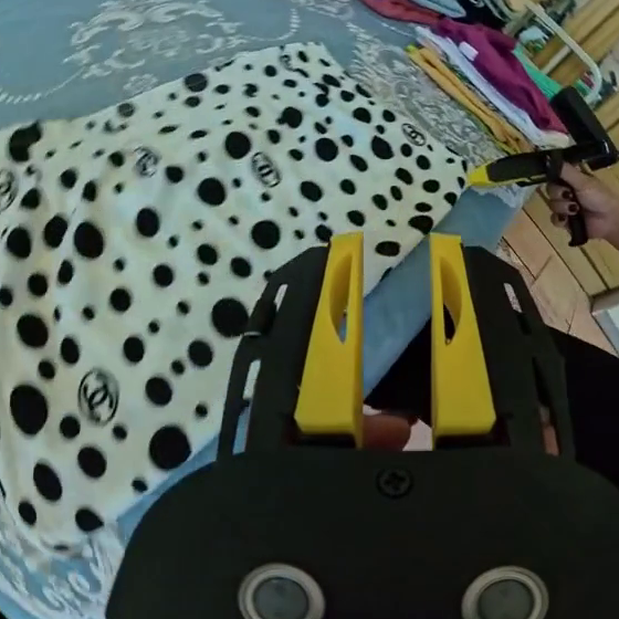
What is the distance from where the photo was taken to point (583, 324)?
4.457ft

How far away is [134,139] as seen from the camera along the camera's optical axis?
29.8 cm

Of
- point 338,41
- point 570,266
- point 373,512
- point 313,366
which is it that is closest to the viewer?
point 373,512

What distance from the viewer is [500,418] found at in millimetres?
60

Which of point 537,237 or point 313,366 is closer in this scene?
point 313,366

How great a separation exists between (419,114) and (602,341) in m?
1.964

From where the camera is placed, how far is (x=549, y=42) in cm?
78.2

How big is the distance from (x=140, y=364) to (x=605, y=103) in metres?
1.929

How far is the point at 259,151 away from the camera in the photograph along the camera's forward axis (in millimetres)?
338

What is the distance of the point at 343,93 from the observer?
40.8 centimetres

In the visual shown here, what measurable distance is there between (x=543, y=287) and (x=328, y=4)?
5.394 ft

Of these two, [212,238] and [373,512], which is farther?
[212,238]

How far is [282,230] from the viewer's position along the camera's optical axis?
1.056 feet

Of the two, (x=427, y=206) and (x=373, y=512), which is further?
(x=427, y=206)

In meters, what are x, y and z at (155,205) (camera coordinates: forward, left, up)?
(0.287, 0.160, 0.095)

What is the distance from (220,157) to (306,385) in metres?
0.322

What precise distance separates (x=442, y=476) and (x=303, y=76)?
514 mm

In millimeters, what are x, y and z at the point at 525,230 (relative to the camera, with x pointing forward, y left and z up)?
(1452, -1248, 429)

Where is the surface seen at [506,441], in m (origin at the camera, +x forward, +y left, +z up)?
(0.056, -0.040, -0.031)

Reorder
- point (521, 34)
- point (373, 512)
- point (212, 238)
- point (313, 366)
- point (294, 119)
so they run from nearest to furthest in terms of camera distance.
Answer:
1. point (373, 512)
2. point (313, 366)
3. point (212, 238)
4. point (294, 119)
5. point (521, 34)

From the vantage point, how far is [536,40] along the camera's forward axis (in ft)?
2.756

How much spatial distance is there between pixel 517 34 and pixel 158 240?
1.882 m

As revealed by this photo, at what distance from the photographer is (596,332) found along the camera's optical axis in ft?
4.541
